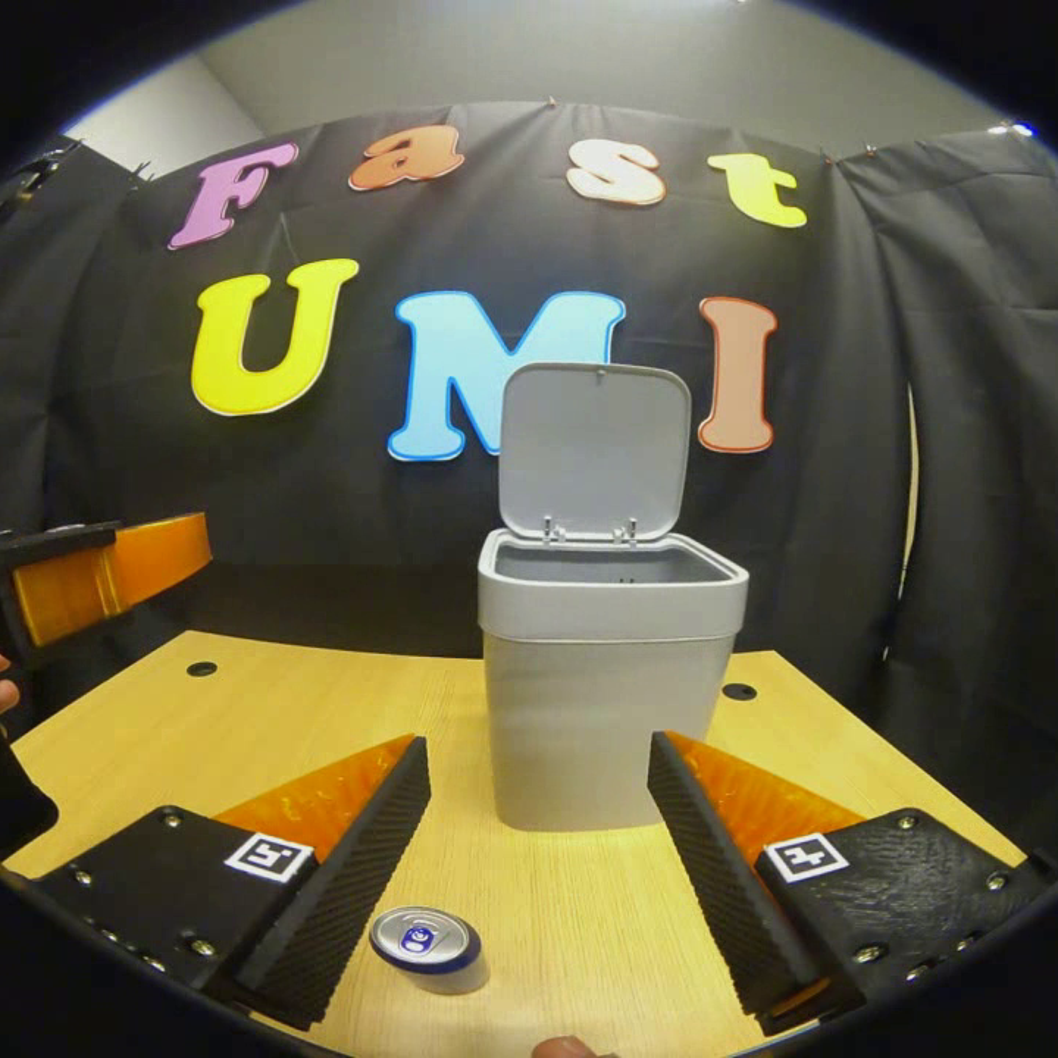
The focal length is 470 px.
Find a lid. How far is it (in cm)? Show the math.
Pixel: (592, 420)
Edges: (501, 447), (686, 457)
Apparent size = sqrt((686 - 501)**2 + (457 - 447)**2) = 185 px
Real size ~ 18.9 cm
Depth = focal length * real size / apparent size = 470 * 18.9 / 185 = 48.0 cm
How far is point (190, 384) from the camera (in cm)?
55.4
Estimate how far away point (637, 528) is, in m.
0.487
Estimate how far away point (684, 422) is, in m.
0.445
